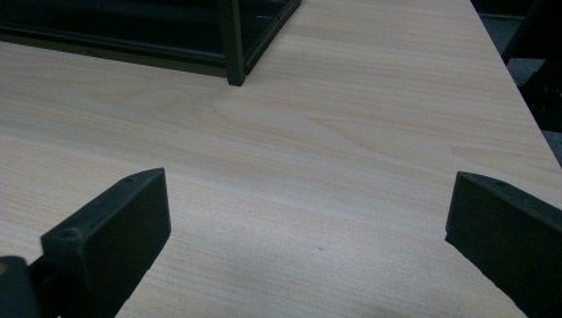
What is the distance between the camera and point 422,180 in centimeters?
about 15 cm
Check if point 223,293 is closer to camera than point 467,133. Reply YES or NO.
YES
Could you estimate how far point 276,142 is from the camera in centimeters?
about 17 cm
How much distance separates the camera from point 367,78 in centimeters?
about 22 cm
